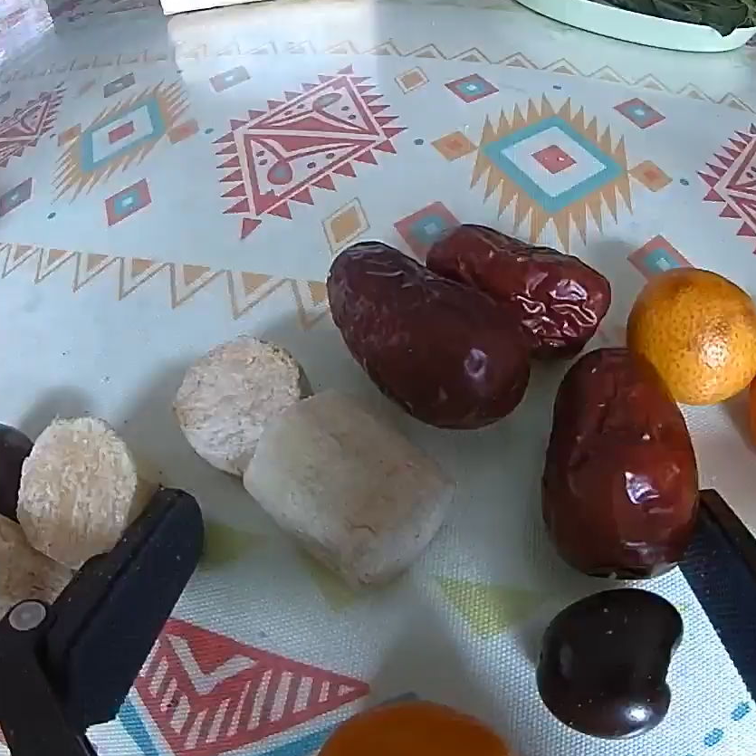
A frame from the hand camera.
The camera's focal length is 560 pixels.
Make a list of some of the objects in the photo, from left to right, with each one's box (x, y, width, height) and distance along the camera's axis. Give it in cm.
1. dark red date: [327, 242, 203, 187]; 10.7 cm
2. dark red date: [426, 225, 185, 134]; 12.0 cm
3. dark brown round nut: [537, 589, 146, 150]; 7.8 cm
4. dark red date: [542, 348, 156, 231]; 9.1 cm

